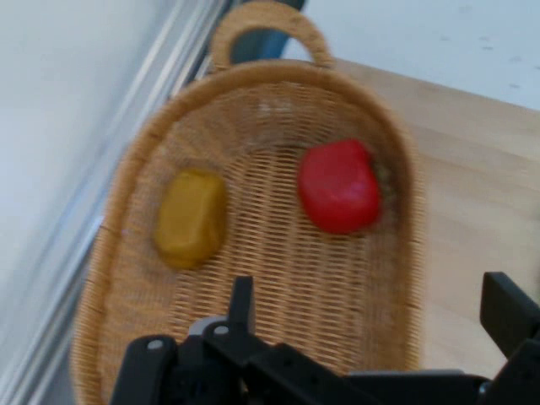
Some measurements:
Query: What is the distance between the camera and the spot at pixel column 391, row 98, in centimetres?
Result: approximately 48 centimetres
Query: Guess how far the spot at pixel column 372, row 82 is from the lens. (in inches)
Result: approximately 19 inches
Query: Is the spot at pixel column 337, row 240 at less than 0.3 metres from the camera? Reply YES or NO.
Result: NO
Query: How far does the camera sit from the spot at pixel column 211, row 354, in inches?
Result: approximately 5 inches
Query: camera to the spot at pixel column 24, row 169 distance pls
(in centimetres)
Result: approximately 58 centimetres
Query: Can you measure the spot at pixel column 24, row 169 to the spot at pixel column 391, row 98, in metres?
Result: approximately 0.41 metres
